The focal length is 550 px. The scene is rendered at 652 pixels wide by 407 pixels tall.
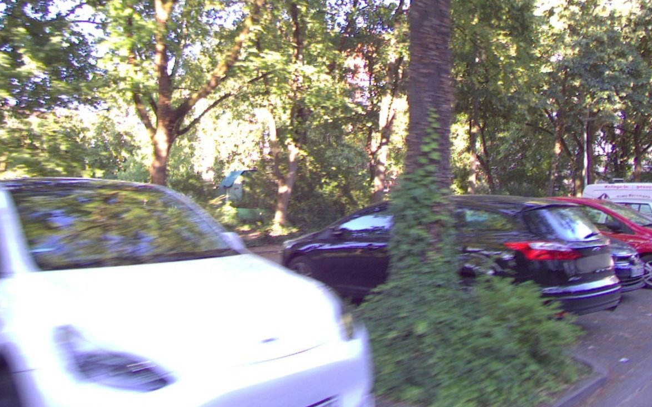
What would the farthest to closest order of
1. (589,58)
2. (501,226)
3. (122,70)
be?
(589,58) > (122,70) > (501,226)

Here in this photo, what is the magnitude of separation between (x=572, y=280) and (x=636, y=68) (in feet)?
74.7

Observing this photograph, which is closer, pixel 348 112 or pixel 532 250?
pixel 532 250

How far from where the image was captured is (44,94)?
1159 cm

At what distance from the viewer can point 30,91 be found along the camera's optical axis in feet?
43.2

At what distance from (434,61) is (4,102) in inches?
409

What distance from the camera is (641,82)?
24.7 meters

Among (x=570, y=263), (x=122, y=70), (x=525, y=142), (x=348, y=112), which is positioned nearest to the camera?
(x=570, y=263)

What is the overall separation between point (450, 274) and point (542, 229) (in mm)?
1029

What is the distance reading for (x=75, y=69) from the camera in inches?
556

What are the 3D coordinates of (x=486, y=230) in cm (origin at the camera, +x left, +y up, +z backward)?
(-167, -27, -617)

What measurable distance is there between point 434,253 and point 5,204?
10.7 feet

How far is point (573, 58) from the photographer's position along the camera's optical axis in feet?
78.8

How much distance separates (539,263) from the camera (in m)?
5.80

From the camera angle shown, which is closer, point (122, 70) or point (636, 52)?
point (122, 70)

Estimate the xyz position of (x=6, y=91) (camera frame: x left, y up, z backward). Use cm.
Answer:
(692, 235, -1115)

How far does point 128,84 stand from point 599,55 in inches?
775

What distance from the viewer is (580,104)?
28387 mm

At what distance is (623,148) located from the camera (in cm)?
5093

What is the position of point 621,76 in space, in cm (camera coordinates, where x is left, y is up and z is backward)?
(-1161, 489, -2379)

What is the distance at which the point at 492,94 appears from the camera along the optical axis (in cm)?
2174

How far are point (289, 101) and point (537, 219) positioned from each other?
14.5 m

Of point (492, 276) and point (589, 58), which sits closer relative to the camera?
point (492, 276)
